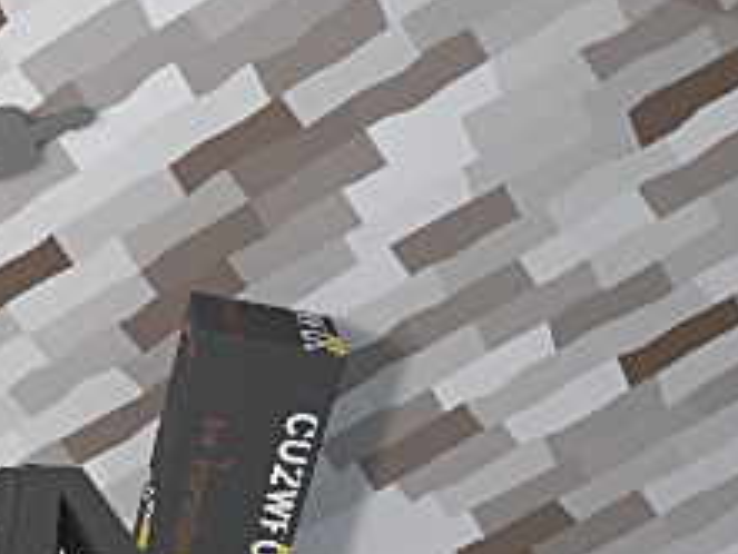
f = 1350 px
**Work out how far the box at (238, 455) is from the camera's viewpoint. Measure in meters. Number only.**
0.405

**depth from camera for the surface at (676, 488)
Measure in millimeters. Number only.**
474

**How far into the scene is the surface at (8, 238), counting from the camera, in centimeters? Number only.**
39.5

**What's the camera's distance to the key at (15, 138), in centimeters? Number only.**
37.9

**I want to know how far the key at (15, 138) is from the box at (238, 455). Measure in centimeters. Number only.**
11.5

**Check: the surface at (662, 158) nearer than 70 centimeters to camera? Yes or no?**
yes

